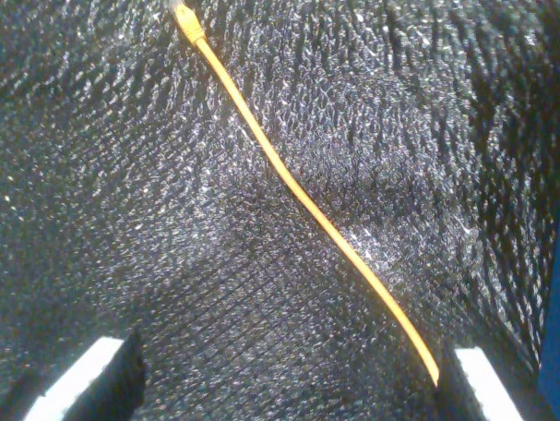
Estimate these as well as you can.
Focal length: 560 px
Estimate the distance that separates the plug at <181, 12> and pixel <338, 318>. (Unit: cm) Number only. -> 23.9
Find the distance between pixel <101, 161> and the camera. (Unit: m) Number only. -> 0.381
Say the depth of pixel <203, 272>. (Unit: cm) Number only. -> 37.1
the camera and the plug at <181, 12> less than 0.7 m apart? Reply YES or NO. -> YES
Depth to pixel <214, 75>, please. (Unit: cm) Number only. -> 39.5
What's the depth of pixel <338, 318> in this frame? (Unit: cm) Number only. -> 37.2
